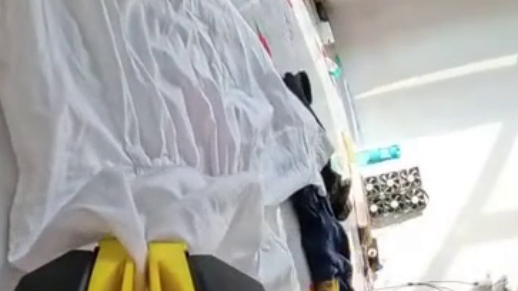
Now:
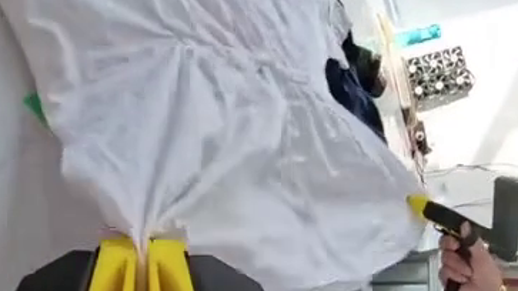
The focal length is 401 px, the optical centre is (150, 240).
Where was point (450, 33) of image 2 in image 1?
[409, 153]
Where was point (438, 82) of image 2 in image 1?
[394, 200]
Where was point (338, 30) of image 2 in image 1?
[320, 156]
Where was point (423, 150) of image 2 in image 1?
[374, 267]
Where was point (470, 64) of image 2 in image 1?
[425, 184]
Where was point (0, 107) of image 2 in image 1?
out of view
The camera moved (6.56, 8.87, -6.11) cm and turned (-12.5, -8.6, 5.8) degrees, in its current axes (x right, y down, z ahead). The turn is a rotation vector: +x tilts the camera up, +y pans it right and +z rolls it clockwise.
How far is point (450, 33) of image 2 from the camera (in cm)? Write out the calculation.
Match in image 1: (409, 153)
Lens distortion: too large to triangulate
Depth ≈ 210.5 cm
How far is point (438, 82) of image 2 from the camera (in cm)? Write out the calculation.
Match in image 1: (394, 200)
Lens distortion: too large to triangulate
Depth ≈ 214.6 cm
